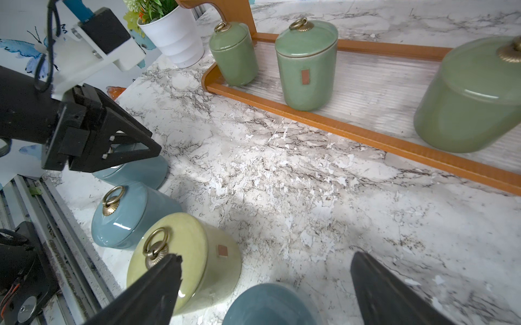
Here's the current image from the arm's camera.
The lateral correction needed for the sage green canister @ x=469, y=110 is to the right.
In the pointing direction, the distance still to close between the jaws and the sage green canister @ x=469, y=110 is 102 mm.
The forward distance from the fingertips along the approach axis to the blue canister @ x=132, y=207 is 98 mm.
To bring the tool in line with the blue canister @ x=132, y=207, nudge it left.
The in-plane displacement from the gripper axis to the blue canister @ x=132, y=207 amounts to 147 mm left and 47 mm down.
